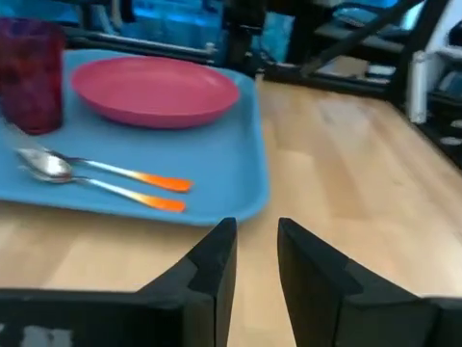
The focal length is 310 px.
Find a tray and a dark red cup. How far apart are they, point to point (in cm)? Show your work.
Tray: at (212, 154), depth: about 39.4 cm
Dark red cup: at (17, 42), depth: about 31.4 cm
Difference in the image plane: about 22.3 cm
Depth difference = 39.4 - 31.4 = 8.0 cm
Distance = sqrt(difference in the image plane^2 + depth difference^2) = sqrt(22.3^2 + 8.0^2) = 23.7 cm
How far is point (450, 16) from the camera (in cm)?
61.8
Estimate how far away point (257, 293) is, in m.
0.237
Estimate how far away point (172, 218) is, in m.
0.265
